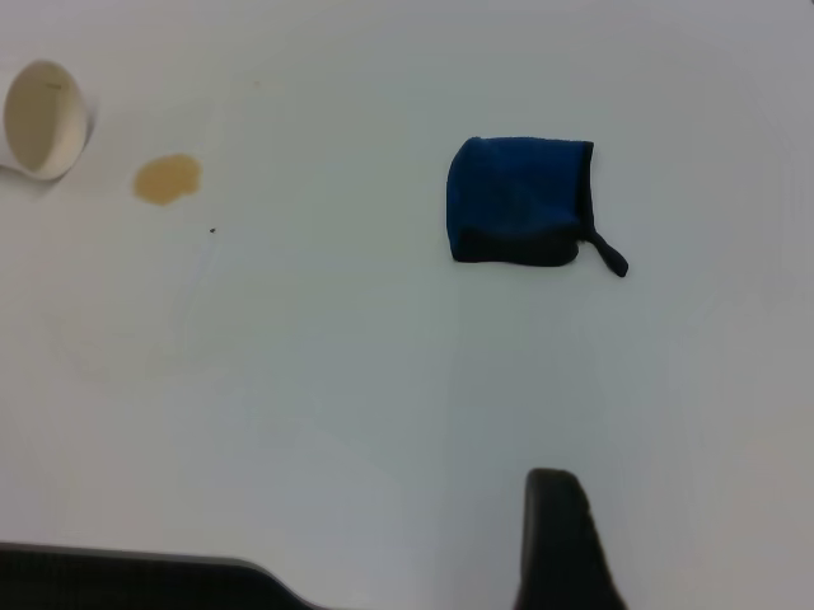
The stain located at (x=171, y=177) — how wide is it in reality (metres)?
0.055 m

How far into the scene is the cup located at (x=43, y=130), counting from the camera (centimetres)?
61.7 cm

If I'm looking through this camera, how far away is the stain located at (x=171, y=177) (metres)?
0.627 m

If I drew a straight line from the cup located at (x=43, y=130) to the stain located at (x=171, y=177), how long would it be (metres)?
0.103 m

